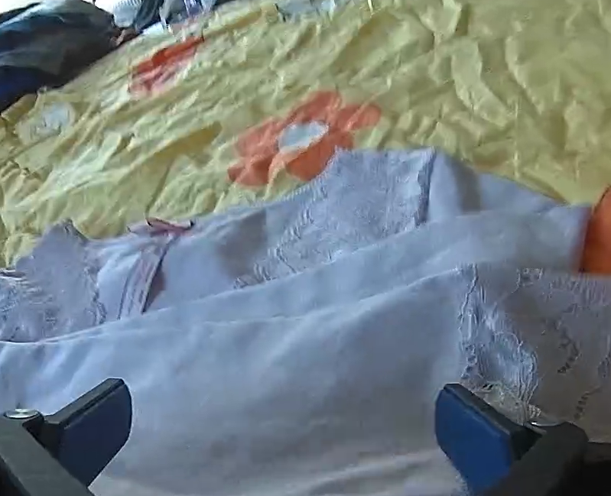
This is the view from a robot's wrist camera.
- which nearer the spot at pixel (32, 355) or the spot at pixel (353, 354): spot at pixel (353, 354)
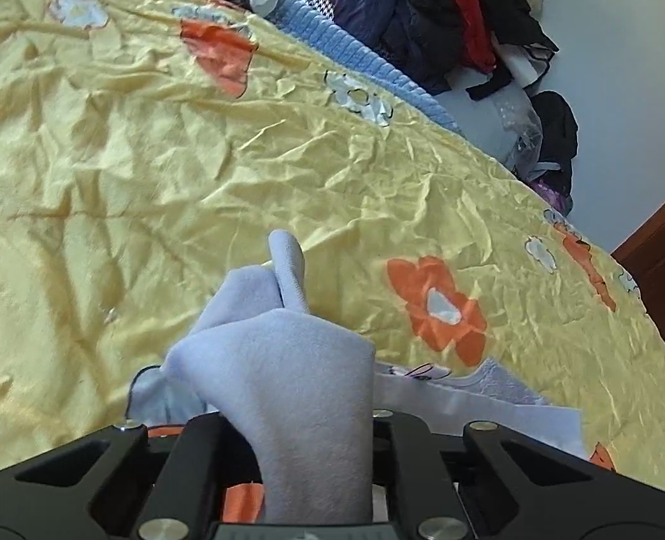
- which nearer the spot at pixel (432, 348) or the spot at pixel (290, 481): spot at pixel (290, 481)
